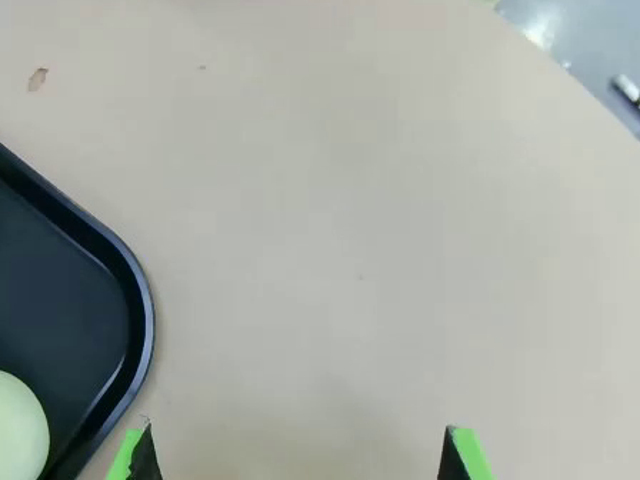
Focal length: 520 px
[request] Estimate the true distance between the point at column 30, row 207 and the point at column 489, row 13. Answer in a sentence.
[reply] It comes to 32.0cm.
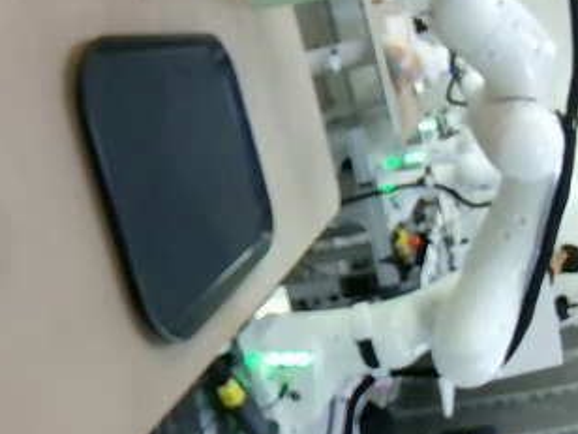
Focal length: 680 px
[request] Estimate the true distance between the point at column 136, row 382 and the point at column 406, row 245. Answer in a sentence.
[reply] It comes to 193.2cm.
